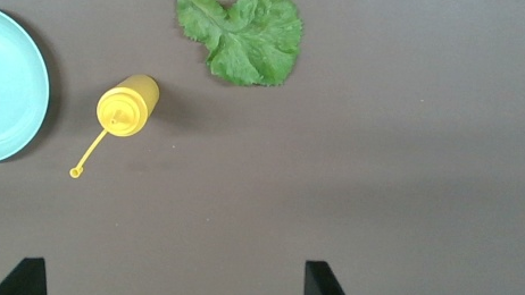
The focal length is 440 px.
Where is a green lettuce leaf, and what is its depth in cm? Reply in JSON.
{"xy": [252, 40], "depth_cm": 53.2}
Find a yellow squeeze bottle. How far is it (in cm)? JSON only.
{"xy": [126, 106], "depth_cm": 40.1}
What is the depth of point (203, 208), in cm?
58.2
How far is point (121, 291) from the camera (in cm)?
60.7
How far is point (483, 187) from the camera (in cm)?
57.6
